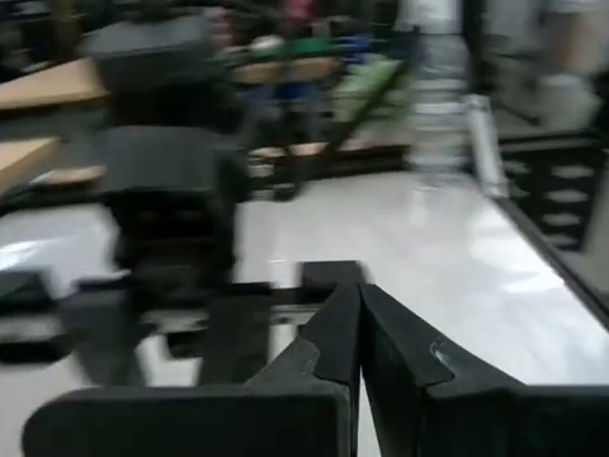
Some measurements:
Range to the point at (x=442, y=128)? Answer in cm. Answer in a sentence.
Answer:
The point at (x=442, y=128) appears at a camera distance of 53.3 centimeters.
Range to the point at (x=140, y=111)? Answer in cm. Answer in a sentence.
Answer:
The point at (x=140, y=111) appears at a camera distance of 18.3 centimeters.
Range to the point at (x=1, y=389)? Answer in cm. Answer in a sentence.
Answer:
The point at (x=1, y=389) appears at a camera distance of 34.5 centimeters.
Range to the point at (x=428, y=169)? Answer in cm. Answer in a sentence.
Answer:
The point at (x=428, y=169) appears at a camera distance of 56.8 centimeters.
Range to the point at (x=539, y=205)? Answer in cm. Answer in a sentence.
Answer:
The point at (x=539, y=205) appears at a camera distance of 65.8 centimeters.
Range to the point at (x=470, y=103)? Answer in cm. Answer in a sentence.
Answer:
The point at (x=470, y=103) appears at a camera distance of 53.6 centimeters.
